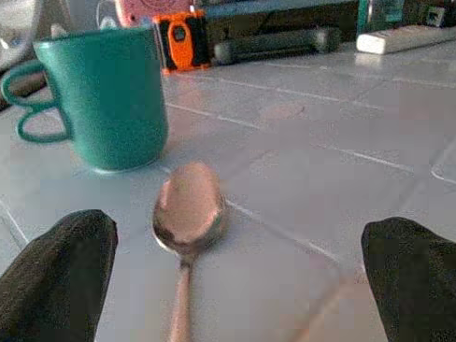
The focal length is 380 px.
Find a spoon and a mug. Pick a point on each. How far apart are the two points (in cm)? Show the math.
Spoon: at (189, 214), depth ≈ 19.4 cm
Mug: at (102, 74), depth ≈ 23.4 cm
Offset across the image ≈ 10.5 cm
Depth offset = 23.4 - 19.4 = 4.0 cm
Total distance = √(offset across the image² + depth offset²) = √(10.5² + 4.0²) = 11.2 cm
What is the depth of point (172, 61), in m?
0.596
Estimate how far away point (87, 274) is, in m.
0.080
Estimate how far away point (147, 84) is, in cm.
25.0
